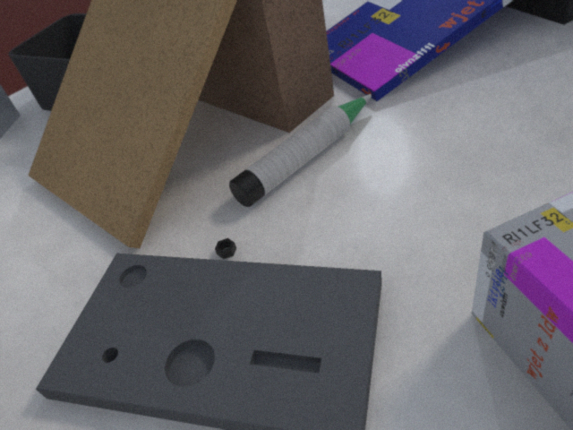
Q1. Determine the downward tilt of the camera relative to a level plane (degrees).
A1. About 44°.

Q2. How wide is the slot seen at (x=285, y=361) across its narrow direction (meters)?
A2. About 0.007 metres.

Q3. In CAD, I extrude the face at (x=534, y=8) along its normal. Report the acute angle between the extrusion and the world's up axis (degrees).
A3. About 90°.

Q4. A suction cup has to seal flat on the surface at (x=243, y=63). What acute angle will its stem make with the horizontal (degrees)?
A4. About 0°.

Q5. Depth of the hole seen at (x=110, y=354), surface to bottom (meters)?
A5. About 0.007 metres.

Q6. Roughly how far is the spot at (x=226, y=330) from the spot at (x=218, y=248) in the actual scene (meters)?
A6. About 0.055 metres.

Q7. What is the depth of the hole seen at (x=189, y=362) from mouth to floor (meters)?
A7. About 0.005 metres.

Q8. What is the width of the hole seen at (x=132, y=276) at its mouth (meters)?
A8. About 0.014 metres.

